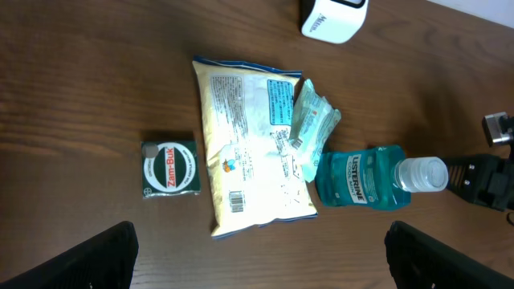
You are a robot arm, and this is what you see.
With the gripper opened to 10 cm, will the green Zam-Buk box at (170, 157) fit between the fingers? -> yes
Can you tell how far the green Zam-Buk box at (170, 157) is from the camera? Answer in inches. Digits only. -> 11.5
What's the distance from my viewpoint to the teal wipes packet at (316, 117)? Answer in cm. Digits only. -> 36.1
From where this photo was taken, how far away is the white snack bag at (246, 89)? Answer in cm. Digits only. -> 29.5
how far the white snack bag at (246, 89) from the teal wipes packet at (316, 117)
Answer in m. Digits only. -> 0.117
